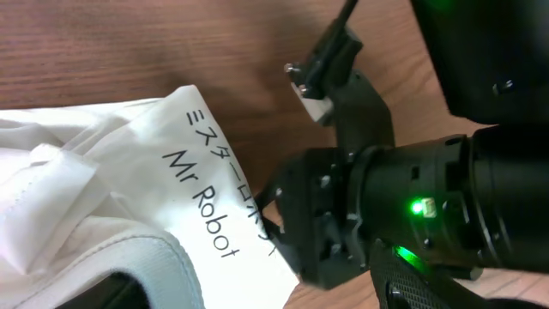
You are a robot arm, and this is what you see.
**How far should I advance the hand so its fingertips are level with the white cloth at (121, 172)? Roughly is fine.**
3 inches more.

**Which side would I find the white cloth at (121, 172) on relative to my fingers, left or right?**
Going by the photo, left.

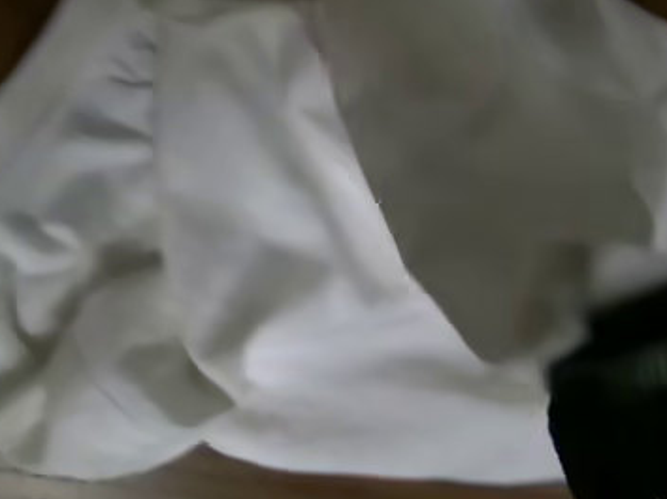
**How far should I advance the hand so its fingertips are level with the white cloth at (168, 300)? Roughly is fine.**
4 inches more.

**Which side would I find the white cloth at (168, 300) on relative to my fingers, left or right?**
Going by the photo, left.

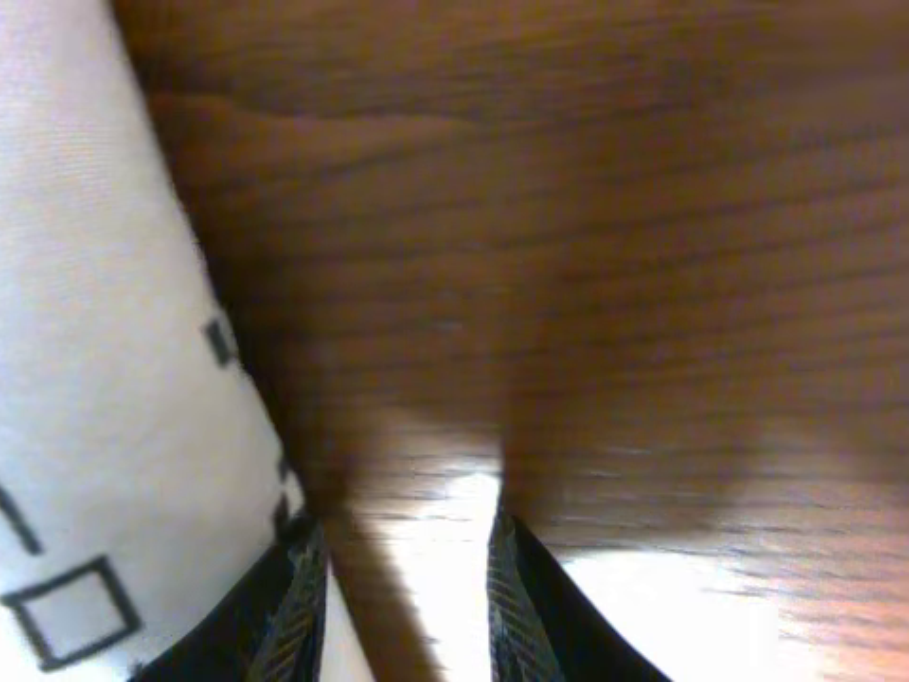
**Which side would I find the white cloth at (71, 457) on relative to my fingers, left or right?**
Going by the photo, left.

